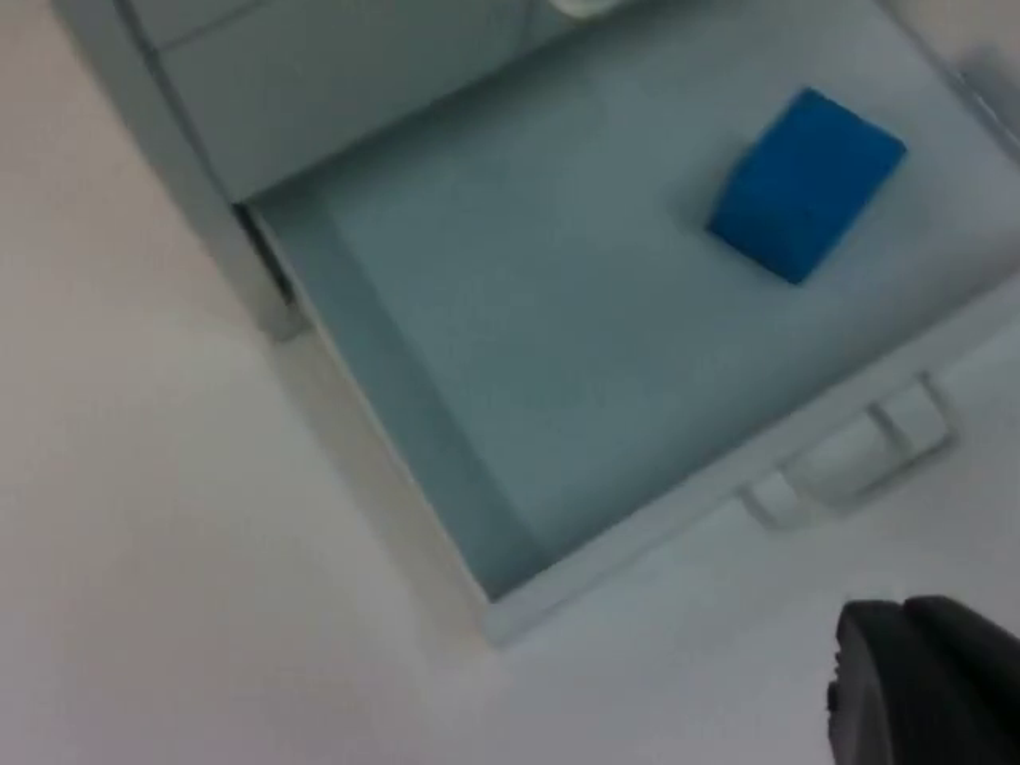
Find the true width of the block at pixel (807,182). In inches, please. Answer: 1.9
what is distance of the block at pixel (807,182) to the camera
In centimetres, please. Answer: 38.6
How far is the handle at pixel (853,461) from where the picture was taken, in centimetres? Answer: 39.1
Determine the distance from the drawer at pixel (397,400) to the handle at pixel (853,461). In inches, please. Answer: 7.3
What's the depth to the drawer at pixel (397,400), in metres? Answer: 0.403
